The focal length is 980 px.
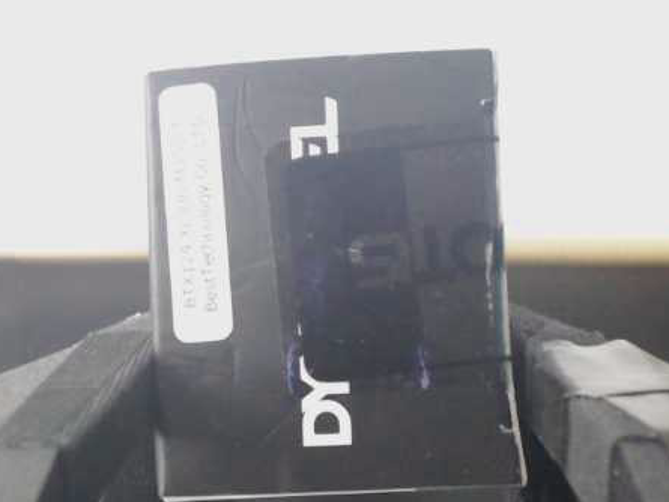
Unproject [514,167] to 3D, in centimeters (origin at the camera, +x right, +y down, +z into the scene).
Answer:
(5.7, -2.6, 31.3)

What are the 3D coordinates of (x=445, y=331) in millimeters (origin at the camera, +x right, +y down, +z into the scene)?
(14, 10, 120)

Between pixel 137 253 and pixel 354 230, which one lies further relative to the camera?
pixel 137 253

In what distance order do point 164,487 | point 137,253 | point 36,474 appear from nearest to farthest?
point 36,474 < point 164,487 < point 137,253

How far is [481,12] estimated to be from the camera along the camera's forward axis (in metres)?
0.325

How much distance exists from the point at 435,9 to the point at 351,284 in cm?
22.6

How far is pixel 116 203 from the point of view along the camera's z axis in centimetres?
31.6

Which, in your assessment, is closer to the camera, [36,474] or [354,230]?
[36,474]

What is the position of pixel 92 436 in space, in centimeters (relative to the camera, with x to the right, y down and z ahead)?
(-2.6, 2.0, 10.1)

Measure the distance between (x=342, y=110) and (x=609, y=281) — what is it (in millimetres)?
202

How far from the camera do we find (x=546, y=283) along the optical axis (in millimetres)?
305

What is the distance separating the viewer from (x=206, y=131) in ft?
0.403

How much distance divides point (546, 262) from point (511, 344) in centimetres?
17.8

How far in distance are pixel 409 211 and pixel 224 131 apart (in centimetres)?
2.5

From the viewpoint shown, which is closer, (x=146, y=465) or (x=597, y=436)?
(x=597, y=436)

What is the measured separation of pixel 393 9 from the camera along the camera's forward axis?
1.086ft

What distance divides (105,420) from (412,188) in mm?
46

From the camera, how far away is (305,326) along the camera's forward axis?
0.396 ft

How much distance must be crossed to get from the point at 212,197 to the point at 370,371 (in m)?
0.029

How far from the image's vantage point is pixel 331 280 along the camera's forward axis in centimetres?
12.1

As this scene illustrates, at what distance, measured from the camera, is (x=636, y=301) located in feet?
0.992

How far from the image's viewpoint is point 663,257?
1.001 ft

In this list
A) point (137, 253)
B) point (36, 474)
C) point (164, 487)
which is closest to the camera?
point (36, 474)
